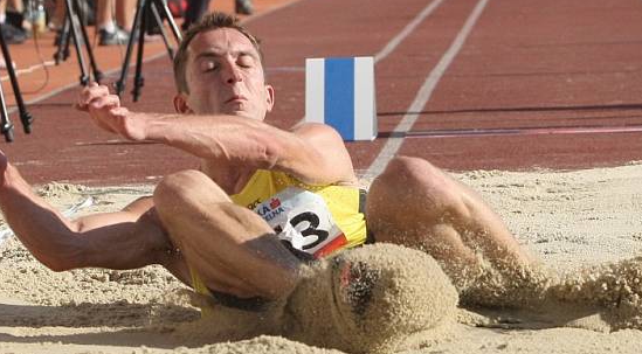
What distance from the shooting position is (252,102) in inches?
359

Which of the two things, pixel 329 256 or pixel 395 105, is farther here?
pixel 395 105

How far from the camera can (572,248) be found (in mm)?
11179

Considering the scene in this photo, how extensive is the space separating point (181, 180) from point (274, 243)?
0.91 feet

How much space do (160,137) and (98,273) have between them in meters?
3.24

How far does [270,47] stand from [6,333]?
1968 cm

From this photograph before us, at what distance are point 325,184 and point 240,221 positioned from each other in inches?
24.1

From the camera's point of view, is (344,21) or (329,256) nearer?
(329,256)

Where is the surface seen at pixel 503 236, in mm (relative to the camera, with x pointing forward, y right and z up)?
(9000, 471, -154)

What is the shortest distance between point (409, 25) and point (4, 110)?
17349 mm

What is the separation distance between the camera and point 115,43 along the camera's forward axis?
29155mm

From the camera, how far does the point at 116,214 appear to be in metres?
9.86

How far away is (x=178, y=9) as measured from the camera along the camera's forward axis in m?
32.2

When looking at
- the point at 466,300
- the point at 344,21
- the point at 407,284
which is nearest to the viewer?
the point at 407,284

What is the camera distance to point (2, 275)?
11021 millimetres

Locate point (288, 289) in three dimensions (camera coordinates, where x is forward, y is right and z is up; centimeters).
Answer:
(846, -8, -27)

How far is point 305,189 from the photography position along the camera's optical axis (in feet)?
29.5

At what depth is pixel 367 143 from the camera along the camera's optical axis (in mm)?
16874

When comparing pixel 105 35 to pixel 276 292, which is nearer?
pixel 276 292

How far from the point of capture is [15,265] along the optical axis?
11318 millimetres

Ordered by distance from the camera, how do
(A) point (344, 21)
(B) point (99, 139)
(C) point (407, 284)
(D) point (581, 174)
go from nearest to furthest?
(C) point (407, 284) → (D) point (581, 174) → (B) point (99, 139) → (A) point (344, 21)

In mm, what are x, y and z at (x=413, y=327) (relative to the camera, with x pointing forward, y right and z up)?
(8143, 216, -353)

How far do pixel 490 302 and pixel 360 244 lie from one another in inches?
20.6
